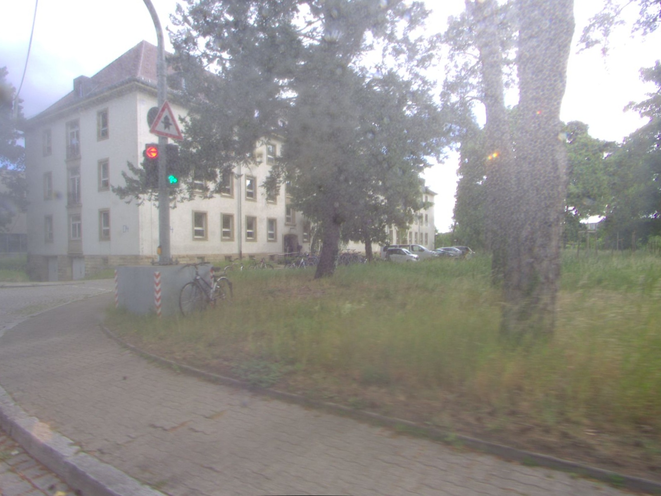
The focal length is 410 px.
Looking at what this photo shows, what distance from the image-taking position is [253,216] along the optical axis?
3613 centimetres

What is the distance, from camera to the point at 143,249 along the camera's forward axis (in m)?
26.6

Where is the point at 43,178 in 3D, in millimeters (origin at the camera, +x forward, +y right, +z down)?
(33400, -24630, -5710)

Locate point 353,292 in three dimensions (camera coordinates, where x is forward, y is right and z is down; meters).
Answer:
(11.16, 0.61, 1.18)

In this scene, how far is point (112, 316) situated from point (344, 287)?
22.8ft

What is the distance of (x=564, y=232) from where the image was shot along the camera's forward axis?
4.46 m

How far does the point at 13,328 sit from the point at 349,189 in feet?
29.1

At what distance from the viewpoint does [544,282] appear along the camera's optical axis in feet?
14.0

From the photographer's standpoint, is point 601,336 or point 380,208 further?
point 380,208

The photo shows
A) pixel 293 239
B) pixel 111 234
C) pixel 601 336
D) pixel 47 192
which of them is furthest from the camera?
pixel 293 239

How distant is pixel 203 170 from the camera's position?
42.9 feet

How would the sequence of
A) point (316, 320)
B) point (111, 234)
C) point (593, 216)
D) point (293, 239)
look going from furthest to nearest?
point (293, 239), point (111, 234), point (593, 216), point (316, 320)

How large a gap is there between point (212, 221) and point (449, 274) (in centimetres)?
2182

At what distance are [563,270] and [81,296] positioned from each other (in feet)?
44.3

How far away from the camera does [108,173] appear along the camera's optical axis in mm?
29019

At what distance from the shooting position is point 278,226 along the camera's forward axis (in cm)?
3939

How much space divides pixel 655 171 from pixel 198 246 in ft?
152

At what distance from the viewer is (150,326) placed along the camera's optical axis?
6.54 meters

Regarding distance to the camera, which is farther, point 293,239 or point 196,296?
point 293,239

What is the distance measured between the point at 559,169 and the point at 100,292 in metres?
13.2

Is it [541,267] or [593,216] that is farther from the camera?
[593,216]

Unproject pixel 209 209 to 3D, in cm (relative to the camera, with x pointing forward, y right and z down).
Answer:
(3167, -965, -292)

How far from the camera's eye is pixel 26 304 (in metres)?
10.6
